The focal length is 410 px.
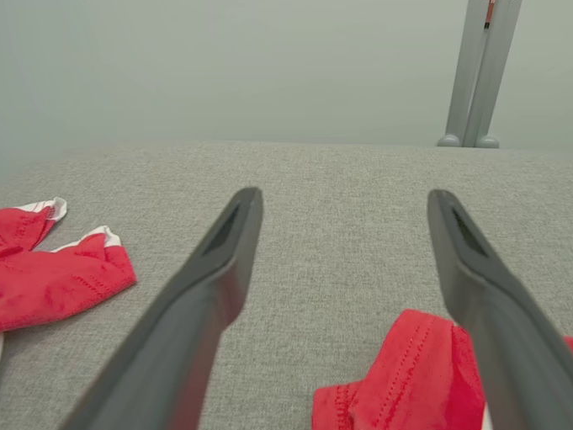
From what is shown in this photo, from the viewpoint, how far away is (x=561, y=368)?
0.194ft

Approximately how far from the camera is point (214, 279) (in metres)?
0.078

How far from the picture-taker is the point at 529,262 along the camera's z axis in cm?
24.8

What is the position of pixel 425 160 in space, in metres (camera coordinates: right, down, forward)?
(0.129, -0.051, 0.366)

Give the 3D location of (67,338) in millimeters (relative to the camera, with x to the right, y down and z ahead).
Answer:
(-115, 65, 234)

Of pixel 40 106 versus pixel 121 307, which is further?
pixel 40 106

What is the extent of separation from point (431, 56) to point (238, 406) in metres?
0.584

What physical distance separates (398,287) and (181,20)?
1.856ft

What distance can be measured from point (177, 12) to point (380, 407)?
0.629 m

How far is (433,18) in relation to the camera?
0.571 m

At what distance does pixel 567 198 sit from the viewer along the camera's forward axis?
0.991 ft

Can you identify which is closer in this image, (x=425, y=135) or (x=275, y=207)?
(x=275, y=207)

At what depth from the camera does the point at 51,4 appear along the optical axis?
2.095 feet

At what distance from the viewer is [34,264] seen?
0.262 metres

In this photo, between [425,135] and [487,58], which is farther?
[425,135]

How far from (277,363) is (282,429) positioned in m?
0.031

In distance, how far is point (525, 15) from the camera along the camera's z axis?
1.801 feet

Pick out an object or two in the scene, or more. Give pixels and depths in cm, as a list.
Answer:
- red hem (383,396): 17.4 cm
